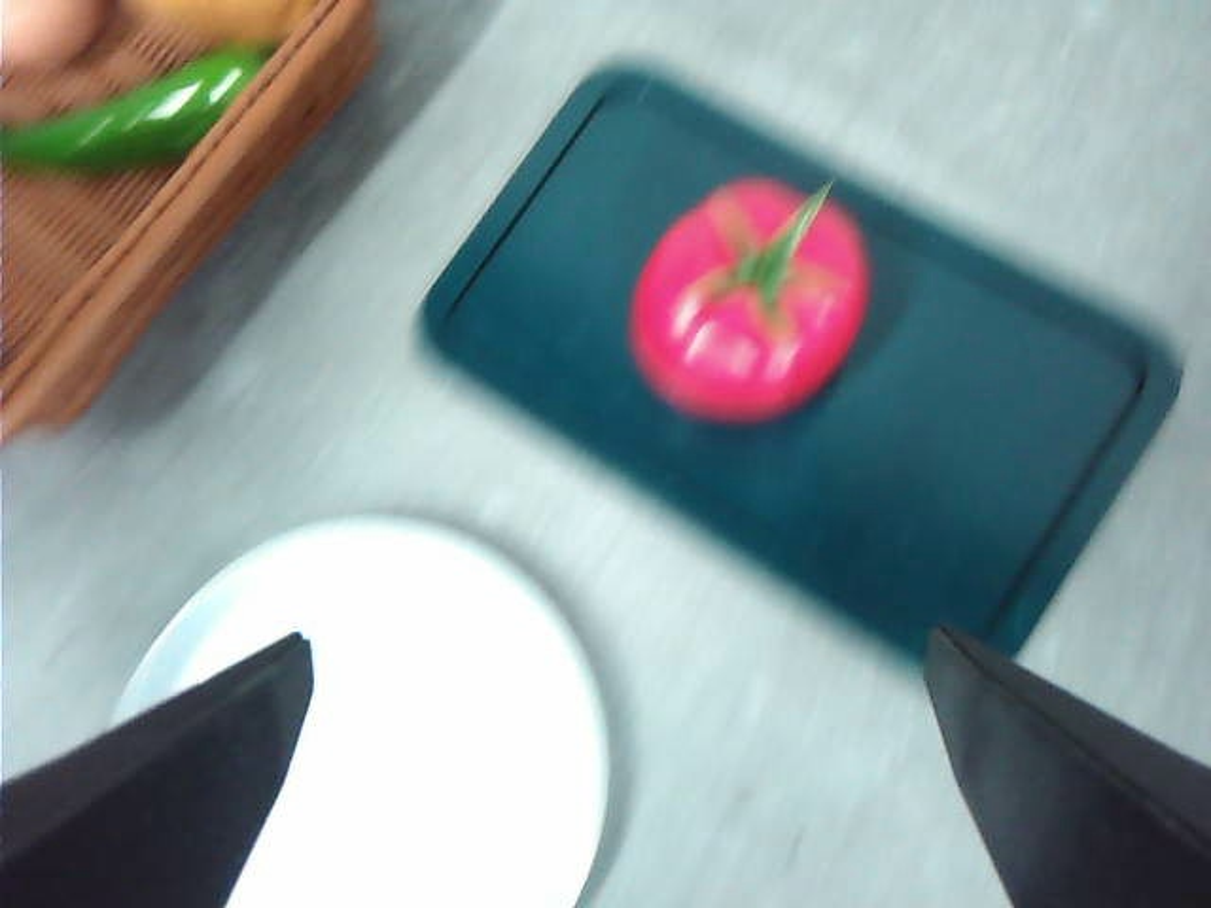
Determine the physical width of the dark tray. 14.7 centimeters
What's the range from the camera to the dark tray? 32.0 centimeters
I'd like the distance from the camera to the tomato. 27.9 centimeters
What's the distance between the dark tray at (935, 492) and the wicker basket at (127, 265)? 30.6 centimeters
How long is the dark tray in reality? 26.5 centimeters
